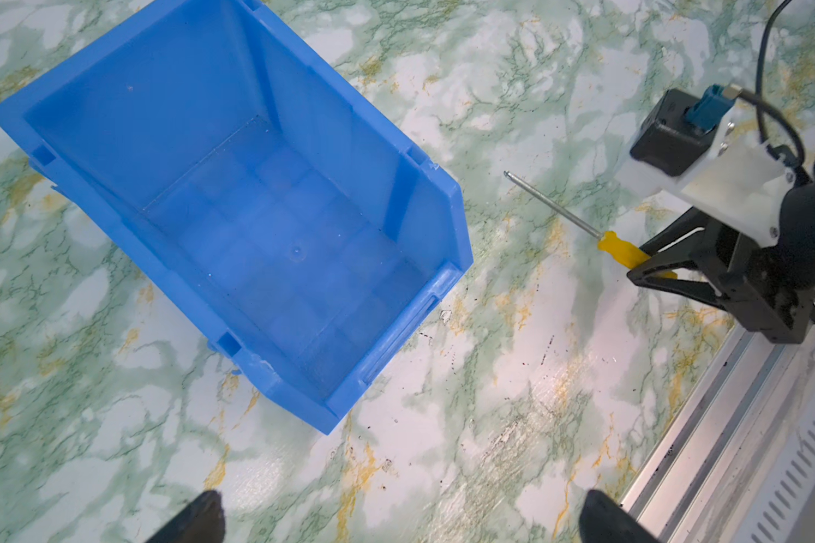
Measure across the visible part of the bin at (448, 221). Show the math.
Physical span ≈ 15.0 cm
Edges: (152, 280), (340, 76)
Span in the image = √((340 − 152)² + (280 − 76)²) = 277 px
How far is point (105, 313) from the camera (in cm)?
27.9
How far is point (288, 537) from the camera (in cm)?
26.6
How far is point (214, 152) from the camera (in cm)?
31.4
